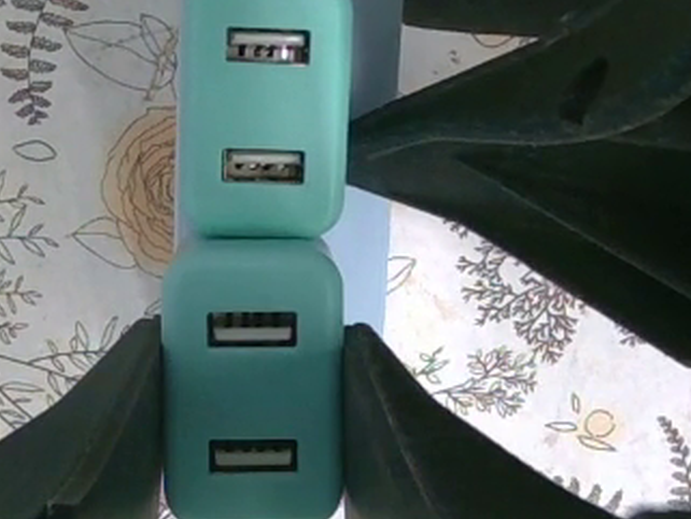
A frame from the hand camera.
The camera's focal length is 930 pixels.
Operator: Depth reading at the spot at <332, 186>, in cm?
Robot: roughly 14.0cm
Operator: What's the camera's distance to the spot at <401, 425>, in cm?
Robot: roughly 10.1cm
Operator: Compute the norm of the vector from the spot at <438, 259> to the spot at <610, 26>. Report lengths in cm.
Robot: roughly 11.6cm
Operator: Next: the spot at <407, 37> or the spot at <237, 253>, which is closer to the camera?
Robot: the spot at <237, 253>
Operator: For the spot at <438, 259> and the spot at <362, 470>, which is farther from the camera?
Robot: the spot at <438, 259>
Operator: The spot at <610, 26> is how far from the camera, in cm?
Robot: roughly 10.9cm
